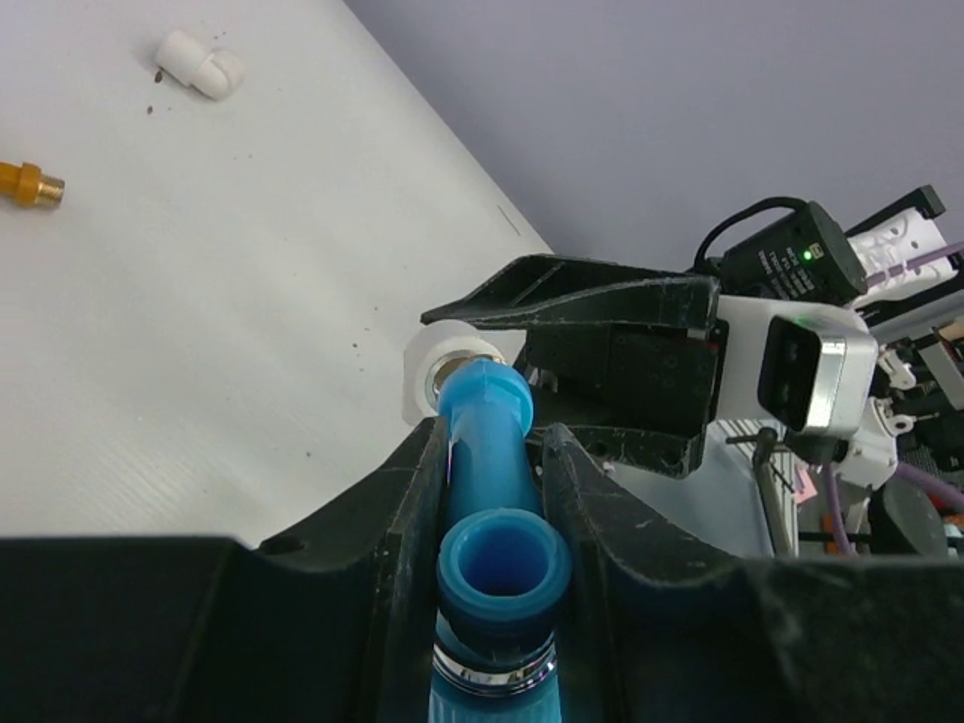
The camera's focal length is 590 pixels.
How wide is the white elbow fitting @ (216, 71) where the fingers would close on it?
About 0.033 m
